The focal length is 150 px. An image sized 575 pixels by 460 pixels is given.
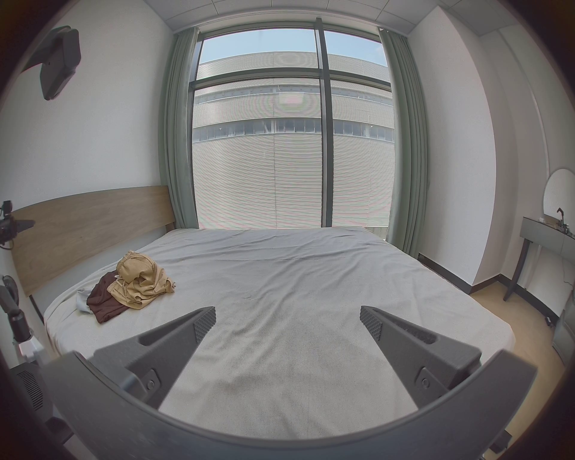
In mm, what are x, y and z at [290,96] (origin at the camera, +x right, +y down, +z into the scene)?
(31, -1386, 1296)

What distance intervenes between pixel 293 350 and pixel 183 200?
5.272ft

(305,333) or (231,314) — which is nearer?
(305,333)

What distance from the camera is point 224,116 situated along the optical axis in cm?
132.5

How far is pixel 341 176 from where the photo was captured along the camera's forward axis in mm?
1421

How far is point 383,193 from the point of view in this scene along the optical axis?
1.455 meters

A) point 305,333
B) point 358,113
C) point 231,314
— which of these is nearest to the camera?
point 305,333

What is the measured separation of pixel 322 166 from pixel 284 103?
0.775 m

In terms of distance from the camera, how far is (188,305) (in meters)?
0.465

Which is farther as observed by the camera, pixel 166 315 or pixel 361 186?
pixel 361 186

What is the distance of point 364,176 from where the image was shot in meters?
1.422

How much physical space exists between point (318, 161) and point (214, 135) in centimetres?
112.3

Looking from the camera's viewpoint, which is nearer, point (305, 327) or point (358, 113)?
point (305, 327)

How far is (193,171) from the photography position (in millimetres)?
1454

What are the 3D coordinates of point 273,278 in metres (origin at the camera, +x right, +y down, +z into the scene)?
(-0.060, 0.208, 0.651)

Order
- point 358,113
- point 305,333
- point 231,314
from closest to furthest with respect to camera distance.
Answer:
point 305,333 < point 231,314 < point 358,113

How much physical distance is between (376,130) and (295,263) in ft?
5.230

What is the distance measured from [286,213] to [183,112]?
1.504m

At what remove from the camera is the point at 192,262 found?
780 mm

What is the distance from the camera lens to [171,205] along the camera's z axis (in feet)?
4.563

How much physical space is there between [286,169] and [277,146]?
24.9 cm

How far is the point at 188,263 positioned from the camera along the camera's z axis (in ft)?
2.500

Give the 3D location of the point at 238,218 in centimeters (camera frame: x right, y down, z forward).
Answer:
(-51.4, -12.6, 159.3)
